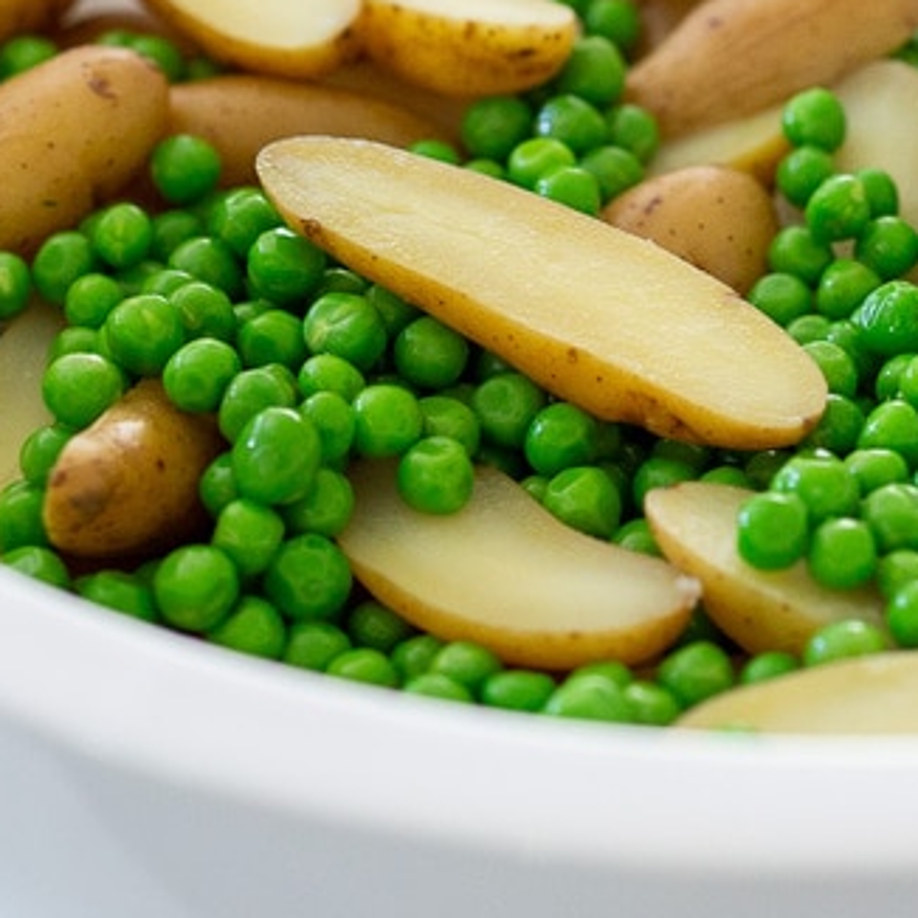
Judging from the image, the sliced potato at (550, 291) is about 6cm long.
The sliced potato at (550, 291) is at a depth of 35cm.
